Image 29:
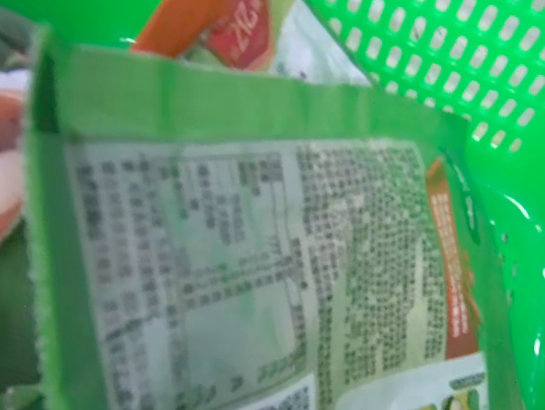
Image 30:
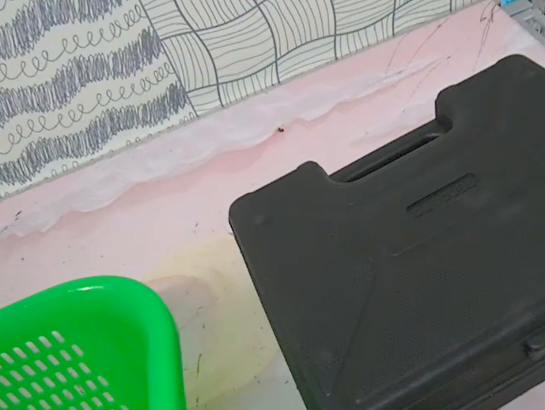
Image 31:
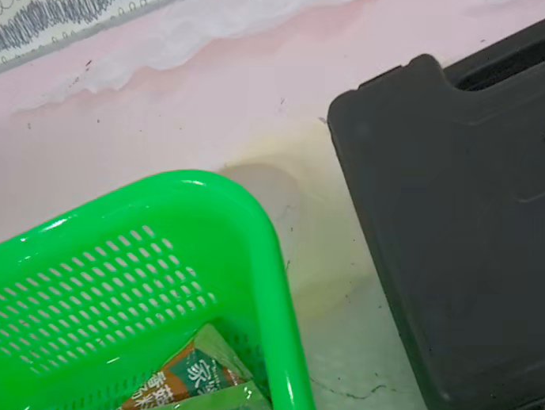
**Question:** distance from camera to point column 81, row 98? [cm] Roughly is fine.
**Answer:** Depth: 54 centimeters.

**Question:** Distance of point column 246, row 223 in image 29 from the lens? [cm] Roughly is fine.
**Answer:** I'd say 10 centimeters.

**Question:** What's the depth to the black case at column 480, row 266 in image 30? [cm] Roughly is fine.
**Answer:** 25 centimeters.

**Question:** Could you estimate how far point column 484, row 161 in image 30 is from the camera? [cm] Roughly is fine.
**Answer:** I'd say 30 centimeters.

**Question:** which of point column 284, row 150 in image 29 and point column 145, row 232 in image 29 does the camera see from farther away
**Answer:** Point column 284, row 150 in image 29.

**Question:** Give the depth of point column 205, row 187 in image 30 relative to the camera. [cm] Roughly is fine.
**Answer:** 51 centimeters from the camera.

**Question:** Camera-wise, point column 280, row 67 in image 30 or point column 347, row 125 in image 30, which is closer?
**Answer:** That would be point column 347, row 125 in image 30.

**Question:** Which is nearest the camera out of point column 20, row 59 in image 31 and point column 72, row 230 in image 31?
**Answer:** It looks like point column 72, row 230 in image 31 is nearer.

